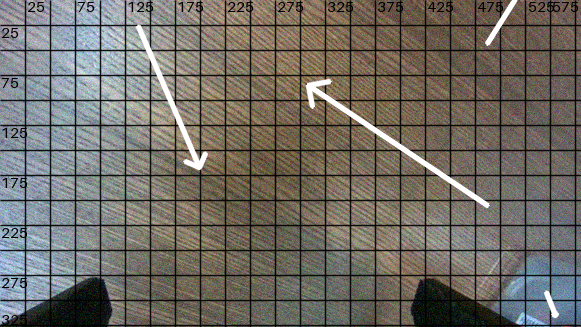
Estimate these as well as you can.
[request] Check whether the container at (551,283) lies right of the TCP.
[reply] Yes
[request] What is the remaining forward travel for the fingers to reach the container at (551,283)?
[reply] About 4.5 in
